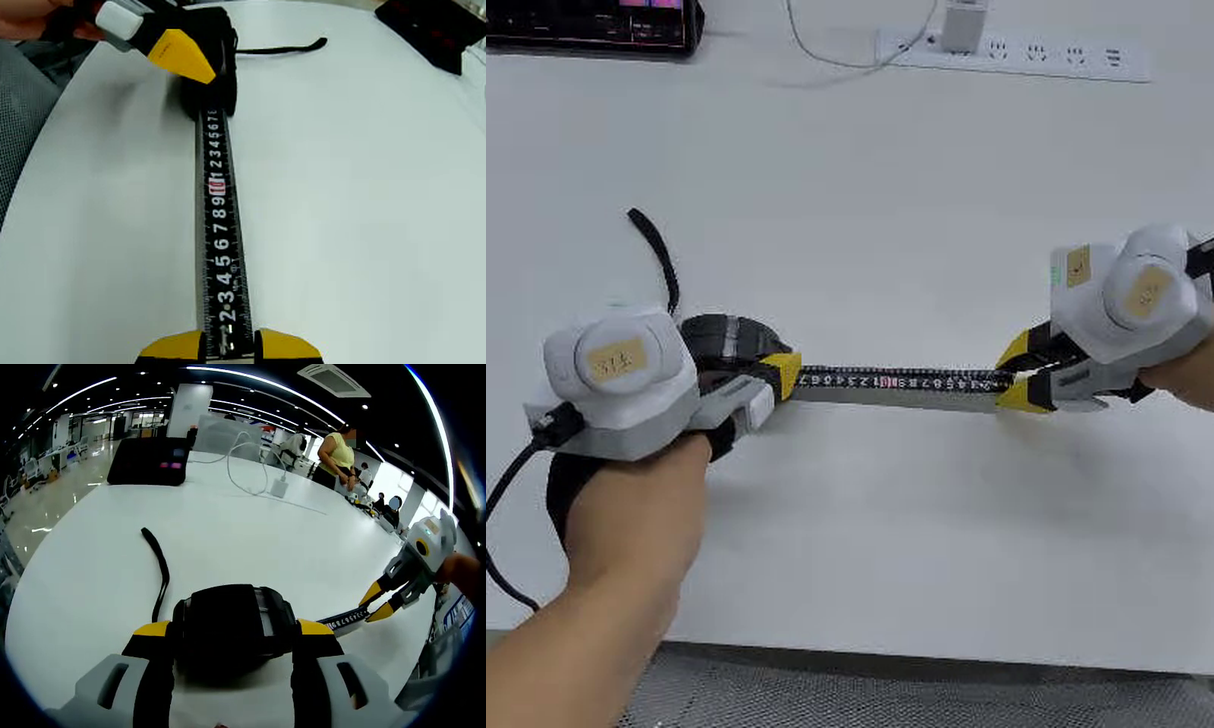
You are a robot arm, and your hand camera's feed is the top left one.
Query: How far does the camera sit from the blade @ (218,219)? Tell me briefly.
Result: The blade @ (218,219) sits 14.2 cm from the camera.
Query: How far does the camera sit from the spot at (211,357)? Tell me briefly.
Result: The spot at (211,357) sits 9.9 cm from the camera.
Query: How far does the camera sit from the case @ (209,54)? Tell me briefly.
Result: The case @ (209,54) sits 18.1 cm from the camera.
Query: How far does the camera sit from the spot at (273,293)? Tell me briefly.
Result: The spot at (273,293) sits 14.5 cm from the camera.
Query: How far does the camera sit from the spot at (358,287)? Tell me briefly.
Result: The spot at (358,287) sits 14.5 cm from the camera.
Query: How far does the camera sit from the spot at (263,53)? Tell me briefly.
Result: The spot at (263,53) sits 28.7 cm from the camera.
